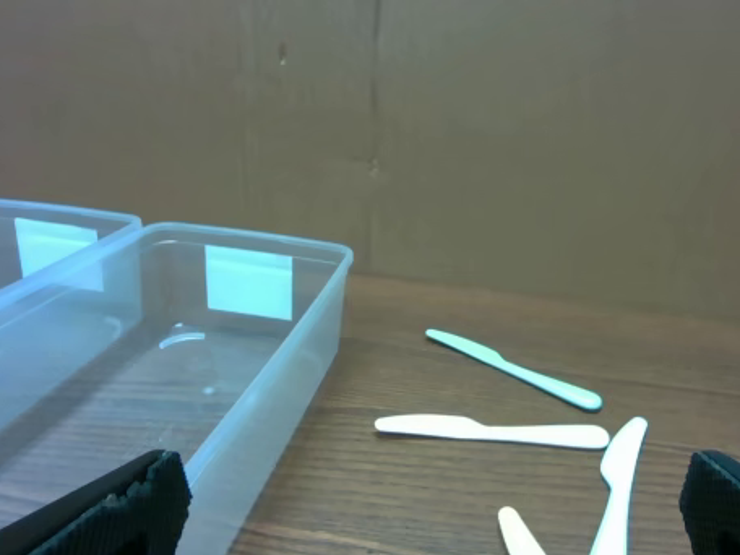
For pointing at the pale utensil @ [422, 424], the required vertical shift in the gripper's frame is down.
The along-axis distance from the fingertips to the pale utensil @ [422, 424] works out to 24.8 centimetres.
